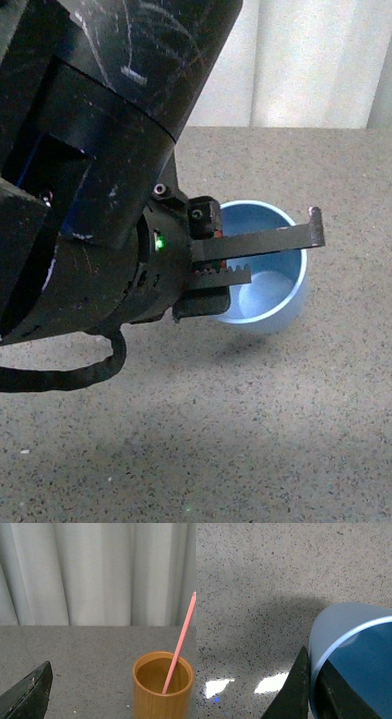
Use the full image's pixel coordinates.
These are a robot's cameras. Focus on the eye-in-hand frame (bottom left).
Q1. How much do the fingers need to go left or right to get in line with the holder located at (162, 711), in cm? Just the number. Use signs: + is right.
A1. +4.1

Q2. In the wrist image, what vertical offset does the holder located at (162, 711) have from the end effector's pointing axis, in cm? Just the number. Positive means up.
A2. -17.9

